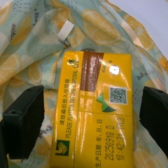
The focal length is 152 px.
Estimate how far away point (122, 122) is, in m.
0.07
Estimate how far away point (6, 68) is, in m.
0.14
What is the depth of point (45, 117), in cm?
17.6
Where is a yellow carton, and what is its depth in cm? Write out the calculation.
Location: (92, 112)
Opposite edges: (56, 109), (131, 109)
Size in pixels = 131 - 56 = 75 px
Actual size ≈ 3.9 cm
Depth = focal length * actual size / size in pixels = 152 * 3.9 / 75 = 7.9 cm
